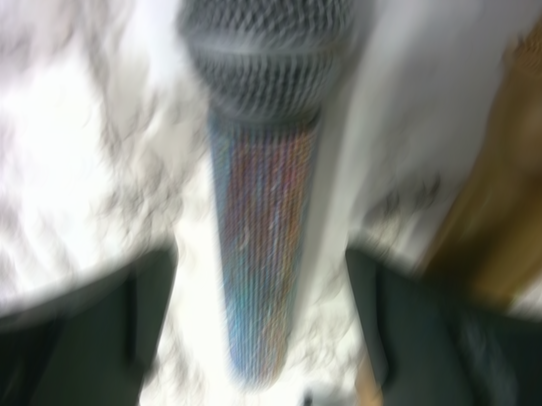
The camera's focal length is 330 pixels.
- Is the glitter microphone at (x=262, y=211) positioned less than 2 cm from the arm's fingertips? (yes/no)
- no
